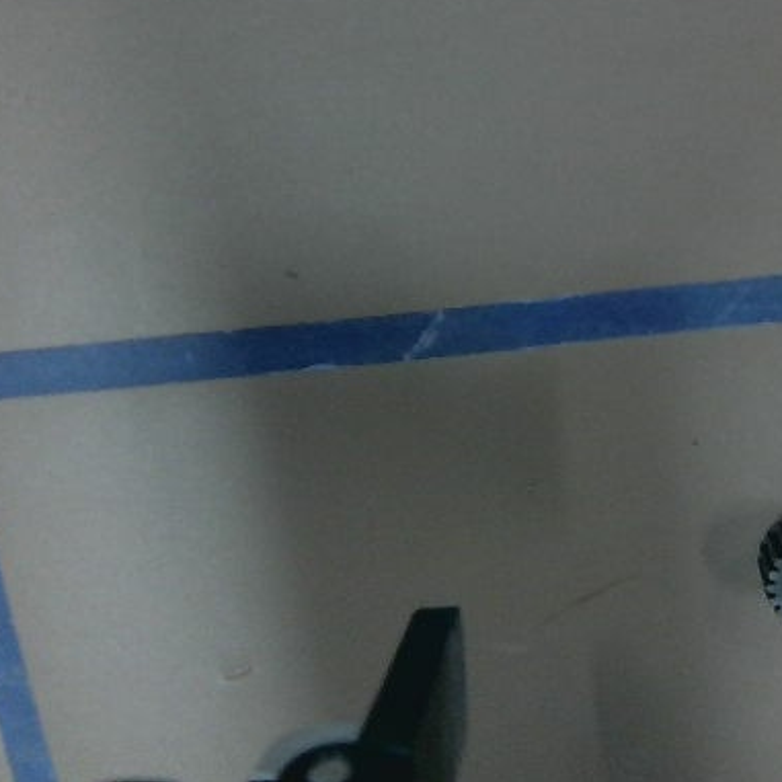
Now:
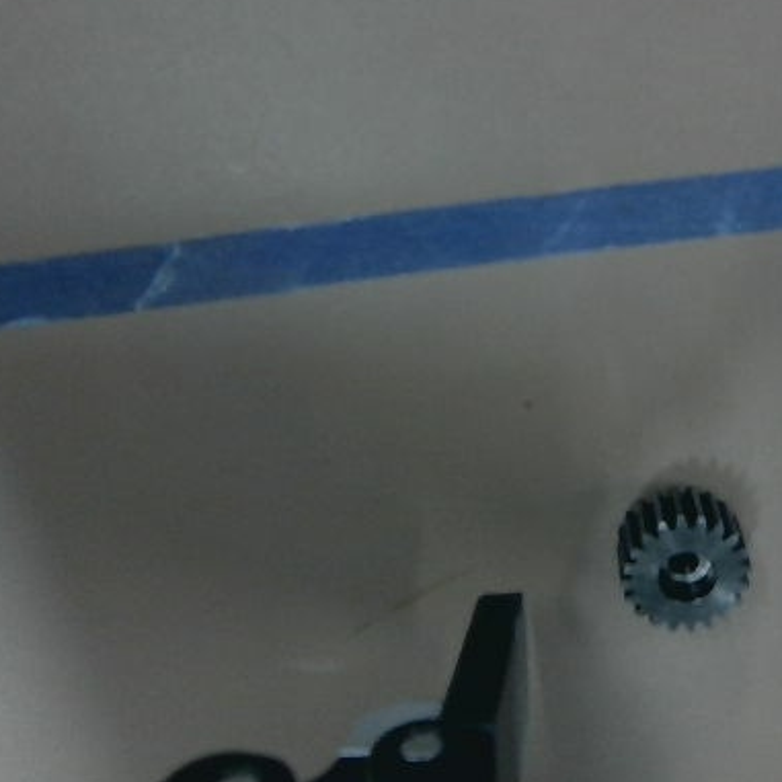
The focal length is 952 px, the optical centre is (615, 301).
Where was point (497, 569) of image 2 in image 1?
[661, 574]
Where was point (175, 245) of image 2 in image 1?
[439, 312]
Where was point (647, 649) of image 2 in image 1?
[778, 646]
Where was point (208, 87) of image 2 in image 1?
[474, 197]
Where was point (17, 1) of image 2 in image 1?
[343, 132]
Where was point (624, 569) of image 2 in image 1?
[768, 576]
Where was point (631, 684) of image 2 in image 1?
[763, 675]
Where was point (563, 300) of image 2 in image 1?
[727, 362]
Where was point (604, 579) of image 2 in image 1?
[748, 585]
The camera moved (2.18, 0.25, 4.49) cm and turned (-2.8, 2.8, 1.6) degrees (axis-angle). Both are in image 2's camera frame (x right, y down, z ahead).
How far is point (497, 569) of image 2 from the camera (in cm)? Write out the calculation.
Match in image 1: (661, 574)
Lens distortion: small
Corrected for the turn = (661, 574) rotated by (2.8, -2.8, -1.6) degrees = (621, 523)
Shift in x = 621 − 497 = 124 px
Pixels from centre = 621 − 615 = 6 px
Depth = (focal length × move right − pixels from centre × move ahead) / shift = (952 × 2.18 − 6 × 4.49) / 124 = (2075.36 − 26.94) / 124 = 2048.42 / 124 = 16.5 cm
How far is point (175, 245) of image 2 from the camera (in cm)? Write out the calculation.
Match in image 1: (439, 312)
Lens distortion: small
Corrected for the turn = (439, 312) rotated by (2.8, -2.8, -1.6) degrees = (390, 271)
Shift in x = 390 − 175 = 215 px
Pixels from centre = 390 − 615 = -225 px
Depth = (focal length × move right − pixels from centre × move ahead) / shift = (952 × 2.18 − (-225) × 4.49) / 215 = (2075.36 − (-1010.25)) / 215 = 3085.61 / 215 = 14.4 cm
